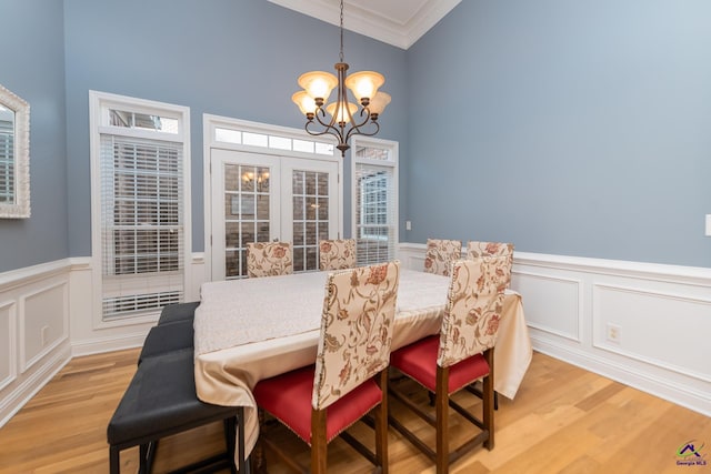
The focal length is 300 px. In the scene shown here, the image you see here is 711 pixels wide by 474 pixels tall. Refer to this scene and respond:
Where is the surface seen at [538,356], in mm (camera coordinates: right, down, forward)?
(1606, 1054, 2619)

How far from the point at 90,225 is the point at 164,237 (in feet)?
1.88

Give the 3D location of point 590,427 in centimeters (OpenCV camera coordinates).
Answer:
(135, 110, 171)

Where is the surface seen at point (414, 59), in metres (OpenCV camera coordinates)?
(0.85, -2.53, 4.24)

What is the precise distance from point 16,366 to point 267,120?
288 centimetres

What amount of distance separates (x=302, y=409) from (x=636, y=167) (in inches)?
107

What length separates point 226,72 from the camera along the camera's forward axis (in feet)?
10.5

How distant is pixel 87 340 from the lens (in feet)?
8.85

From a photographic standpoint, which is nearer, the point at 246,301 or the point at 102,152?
the point at 246,301

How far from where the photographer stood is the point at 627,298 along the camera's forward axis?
2186 mm

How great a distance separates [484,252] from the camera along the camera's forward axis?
264 centimetres

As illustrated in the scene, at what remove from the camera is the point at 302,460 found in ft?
4.96

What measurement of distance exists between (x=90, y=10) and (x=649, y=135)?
464 cm

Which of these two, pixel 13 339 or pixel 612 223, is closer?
pixel 13 339

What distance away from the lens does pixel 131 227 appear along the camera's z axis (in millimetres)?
2848

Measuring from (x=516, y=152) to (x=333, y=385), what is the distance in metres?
2.85

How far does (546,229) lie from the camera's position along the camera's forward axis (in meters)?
2.71

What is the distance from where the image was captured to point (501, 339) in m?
1.93

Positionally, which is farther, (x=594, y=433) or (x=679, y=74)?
(x=679, y=74)

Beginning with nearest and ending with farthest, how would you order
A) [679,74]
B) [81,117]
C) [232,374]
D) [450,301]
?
[232,374] < [450,301] < [679,74] < [81,117]

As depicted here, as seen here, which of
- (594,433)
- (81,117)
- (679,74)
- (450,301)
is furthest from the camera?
(81,117)

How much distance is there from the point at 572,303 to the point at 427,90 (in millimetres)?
3104

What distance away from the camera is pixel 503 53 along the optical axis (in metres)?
3.06
